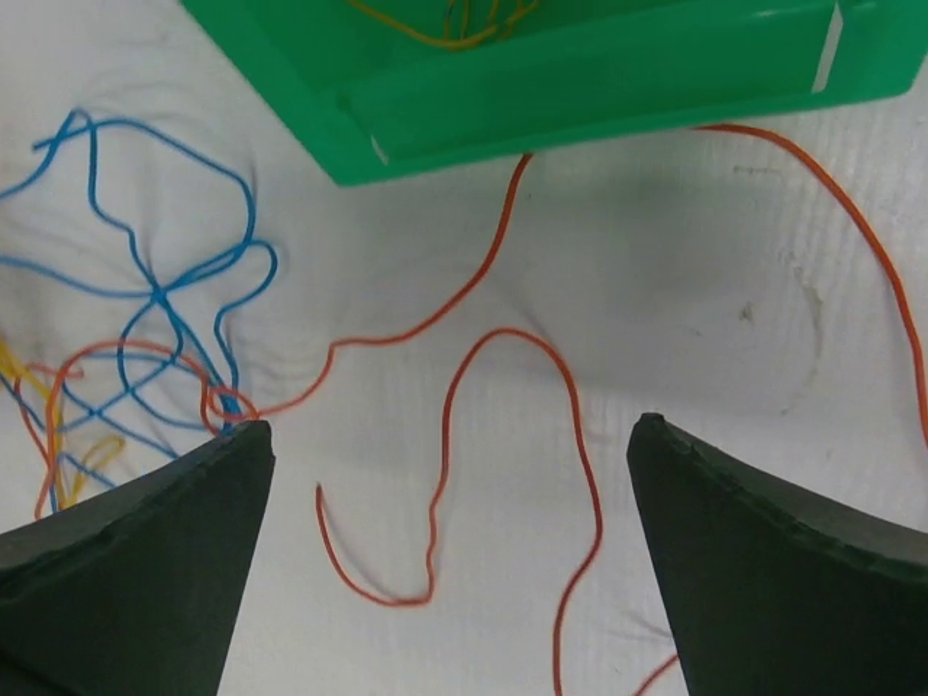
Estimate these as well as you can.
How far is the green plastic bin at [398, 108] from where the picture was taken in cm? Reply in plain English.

It's roughly 13.0 centimeters from the lens.

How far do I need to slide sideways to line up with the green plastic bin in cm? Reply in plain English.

0.9 centimeters to the left or so.

